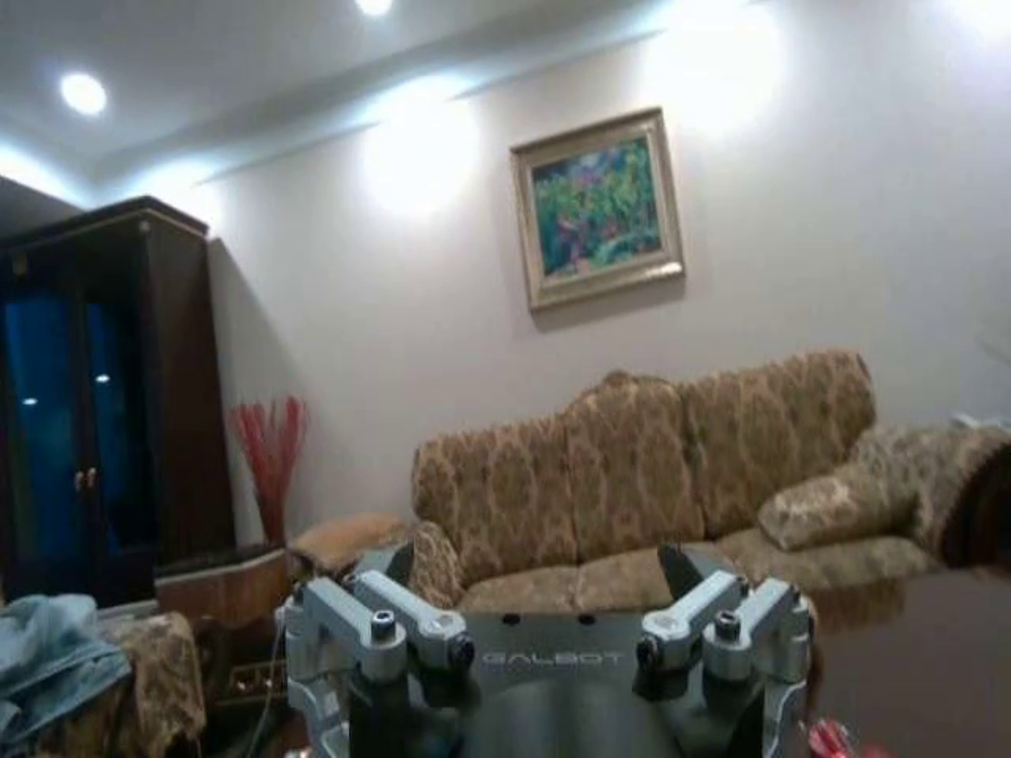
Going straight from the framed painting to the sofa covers 1.0 m.
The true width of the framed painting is 0.8 m.
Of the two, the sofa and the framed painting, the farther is the framed painting.
